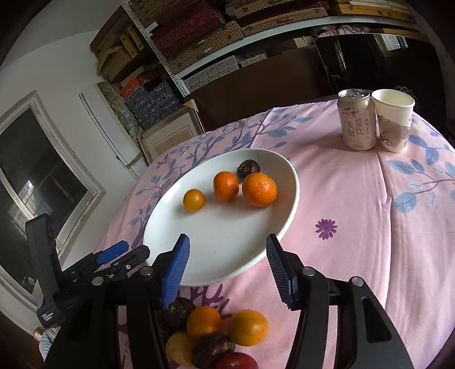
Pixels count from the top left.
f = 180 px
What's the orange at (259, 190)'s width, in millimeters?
I'd estimate 46 millimeters.
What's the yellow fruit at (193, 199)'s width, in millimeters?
I'd estimate 37 millimeters.
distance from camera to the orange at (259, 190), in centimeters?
About 20.9 centimeters from the camera.
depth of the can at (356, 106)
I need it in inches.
The can at (356, 106) sits about 6.9 inches away.
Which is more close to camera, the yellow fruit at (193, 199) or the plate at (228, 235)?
That would be the plate.
